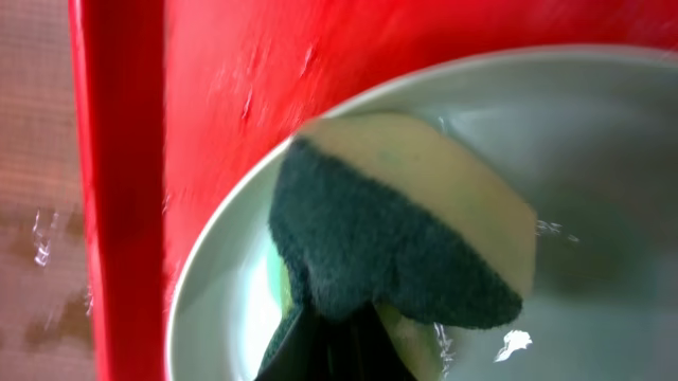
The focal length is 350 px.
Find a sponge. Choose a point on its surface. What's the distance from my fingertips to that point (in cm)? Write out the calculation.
Where the fingertips would meet: at (336, 312), depth ≈ 9.5 cm
Sponge: at (400, 225), depth ≈ 8.1 cm
Ahead = object depth - fingertip depth = 8.1 - 9.5 = -1.4 cm
Right of the fingertips ≈ 1.5 cm
Down from the fingertips ≈ -2.6 cm
Distance = √(ahead² + right² + down²) = √((-1.4)² + 1.5² + (-2.6)²) = 3.3 cm
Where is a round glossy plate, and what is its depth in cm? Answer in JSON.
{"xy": [564, 111], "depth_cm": 8.3}
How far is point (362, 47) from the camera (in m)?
0.09
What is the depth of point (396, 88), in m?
0.08
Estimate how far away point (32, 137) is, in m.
0.10
